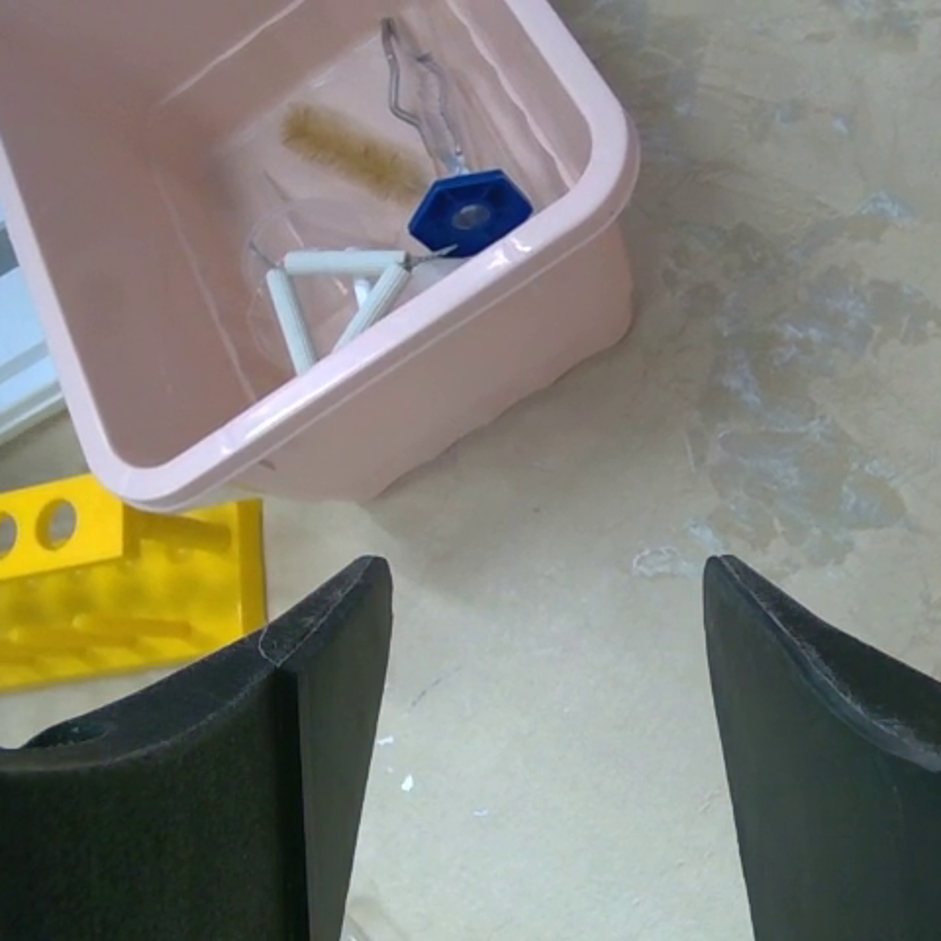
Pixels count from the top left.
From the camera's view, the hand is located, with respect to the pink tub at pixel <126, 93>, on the right.
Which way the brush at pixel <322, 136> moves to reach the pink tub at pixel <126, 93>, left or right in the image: left.
